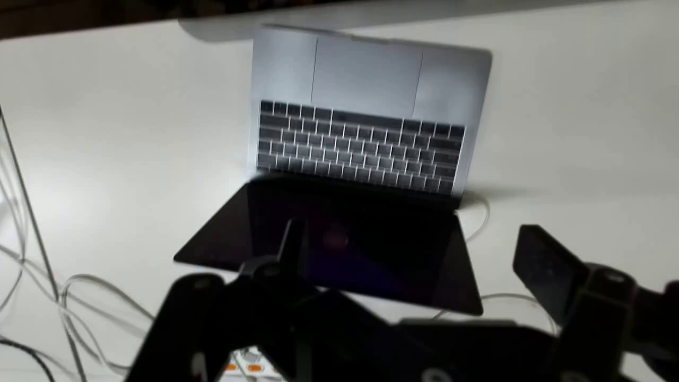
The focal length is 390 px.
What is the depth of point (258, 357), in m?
0.66
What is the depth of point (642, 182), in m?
0.51
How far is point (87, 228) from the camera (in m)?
0.63
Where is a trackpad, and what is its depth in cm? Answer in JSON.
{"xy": [366, 72], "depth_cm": 50.1}
